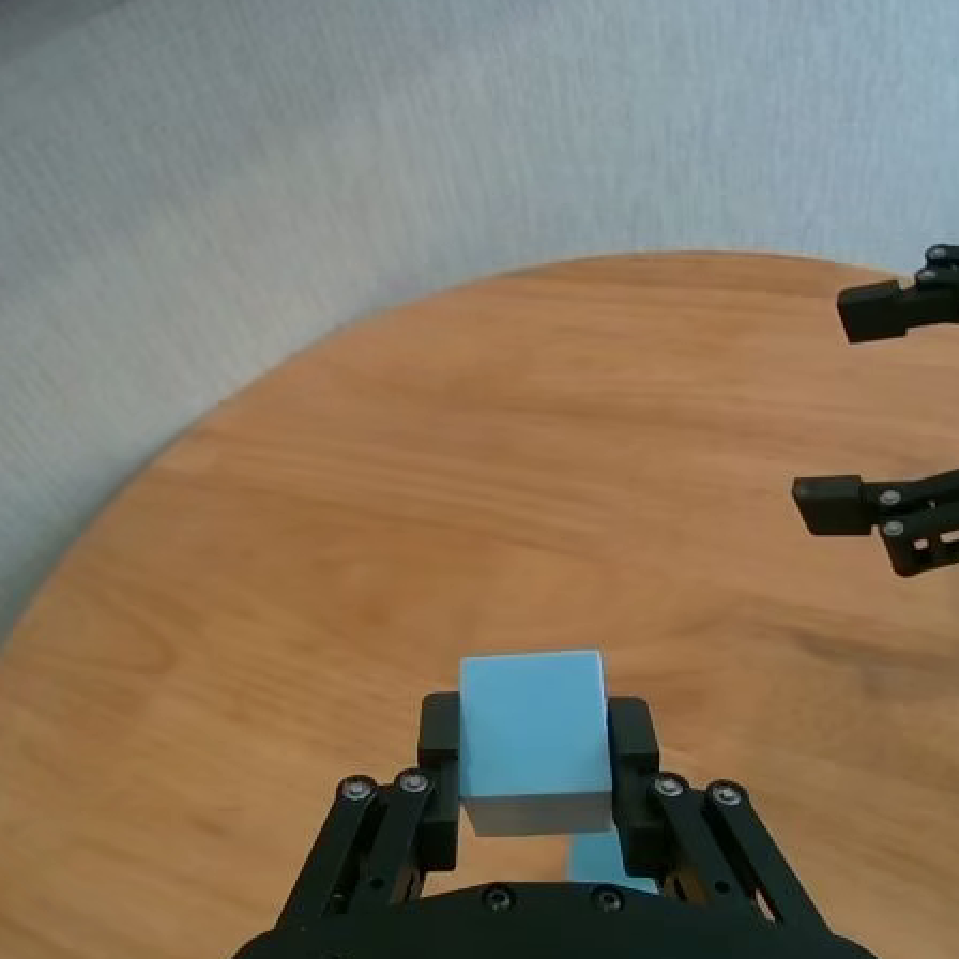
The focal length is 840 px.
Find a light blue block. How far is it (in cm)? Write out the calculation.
Pixel: (531, 741)
Endpoints: (530, 653), (537, 833)
Apparent size = sqrt((537 - 530)^2 + (833 - 653)^2) = 180 px
Physical size: about 3.6 cm
Distance from the camera = focal length * physical size / apparent size = 840 * 3.6 / 180 = 16.8 cm
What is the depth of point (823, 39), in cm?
67.7
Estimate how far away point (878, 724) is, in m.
0.30
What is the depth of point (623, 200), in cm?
63.7
